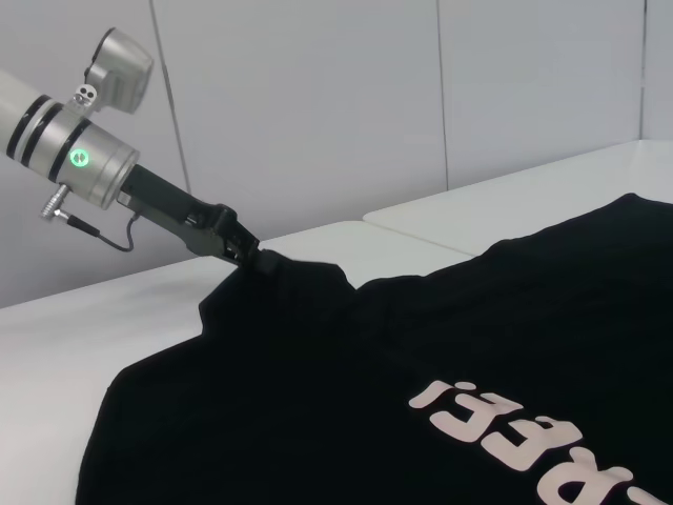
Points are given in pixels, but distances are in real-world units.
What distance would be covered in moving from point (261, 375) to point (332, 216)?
489 mm

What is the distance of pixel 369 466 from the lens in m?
0.353

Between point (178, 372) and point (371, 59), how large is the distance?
56.7 cm

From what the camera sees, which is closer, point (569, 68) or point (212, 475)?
point (212, 475)

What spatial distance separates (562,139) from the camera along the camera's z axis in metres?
1.068

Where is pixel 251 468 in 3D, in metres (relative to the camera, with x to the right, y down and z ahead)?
(-0.051, 0.122, 0.363)

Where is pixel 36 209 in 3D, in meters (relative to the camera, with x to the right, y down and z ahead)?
(-0.357, -0.051, 0.748)

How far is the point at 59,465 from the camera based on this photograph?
1.288 ft

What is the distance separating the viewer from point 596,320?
0.493 m

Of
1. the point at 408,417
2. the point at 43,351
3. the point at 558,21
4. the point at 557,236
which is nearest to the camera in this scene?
the point at 408,417

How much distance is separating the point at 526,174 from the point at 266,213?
1.371 ft

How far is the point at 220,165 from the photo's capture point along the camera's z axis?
2.737 ft

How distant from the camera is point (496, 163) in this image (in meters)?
1.026

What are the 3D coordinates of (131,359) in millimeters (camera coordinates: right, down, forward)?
(-172, 86, 524)

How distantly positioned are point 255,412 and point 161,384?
0.295ft

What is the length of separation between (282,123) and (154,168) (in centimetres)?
17.8

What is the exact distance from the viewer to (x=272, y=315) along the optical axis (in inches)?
21.49

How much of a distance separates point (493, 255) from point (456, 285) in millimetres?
90

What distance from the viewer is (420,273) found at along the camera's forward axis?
63.8 cm

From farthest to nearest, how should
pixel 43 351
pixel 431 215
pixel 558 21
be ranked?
pixel 558 21 > pixel 431 215 > pixel 43 351

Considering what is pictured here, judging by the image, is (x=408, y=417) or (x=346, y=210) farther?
(x=346, y=210)

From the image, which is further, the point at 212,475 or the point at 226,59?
the point at 226,59

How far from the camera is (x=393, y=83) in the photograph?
910mm
